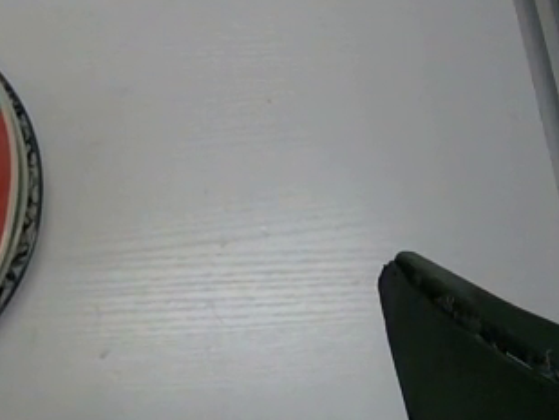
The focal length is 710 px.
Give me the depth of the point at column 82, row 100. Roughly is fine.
0.39 m.
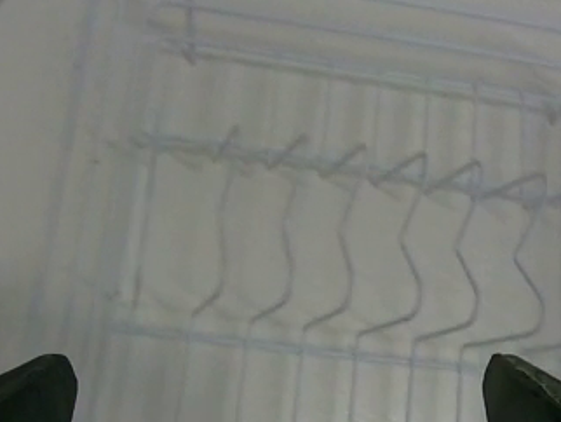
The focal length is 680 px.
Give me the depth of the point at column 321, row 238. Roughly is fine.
0.40 m.
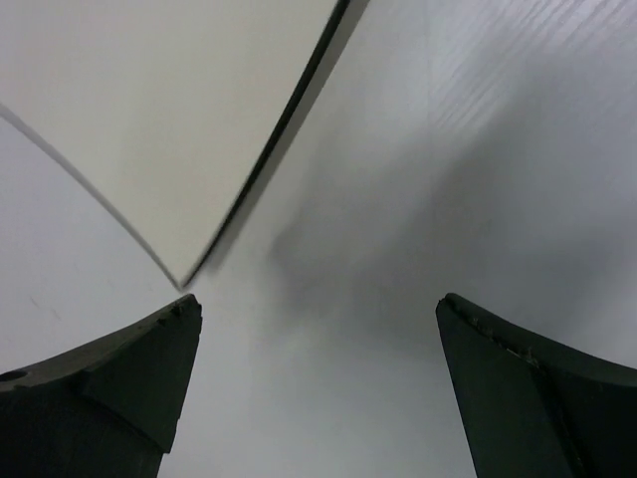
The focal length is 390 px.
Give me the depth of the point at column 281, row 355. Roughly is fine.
0.22 m.
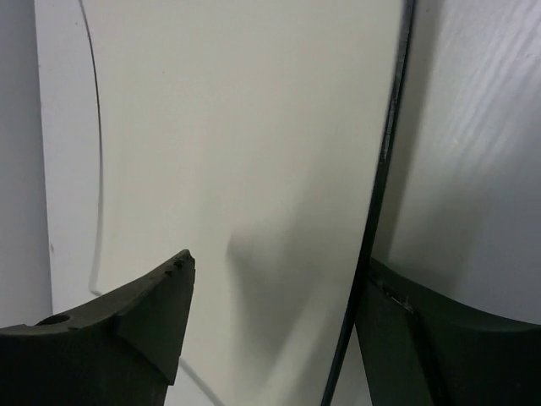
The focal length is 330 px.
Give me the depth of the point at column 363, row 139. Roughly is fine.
0.13 m.
